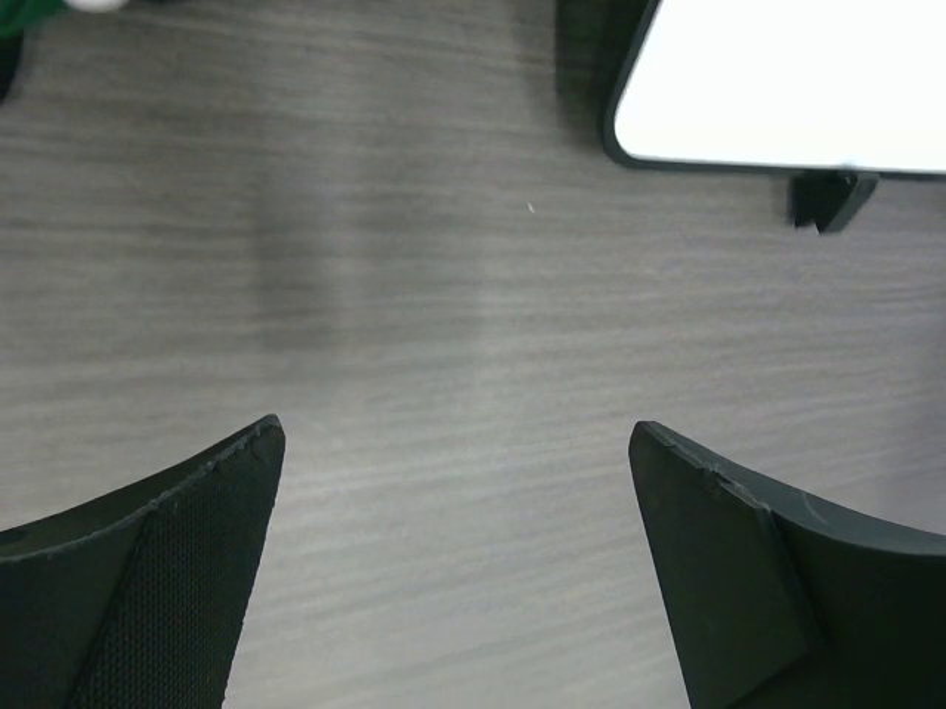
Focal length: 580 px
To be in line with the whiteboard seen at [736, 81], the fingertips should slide 0.101 meters right.
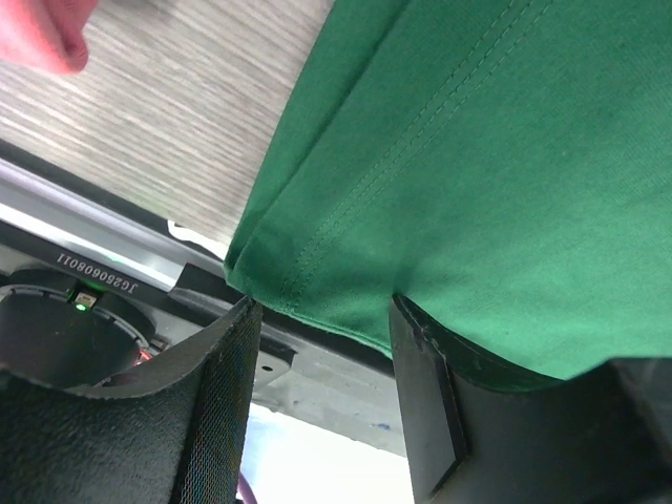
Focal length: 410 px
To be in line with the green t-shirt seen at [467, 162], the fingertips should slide 0.038 meters right.
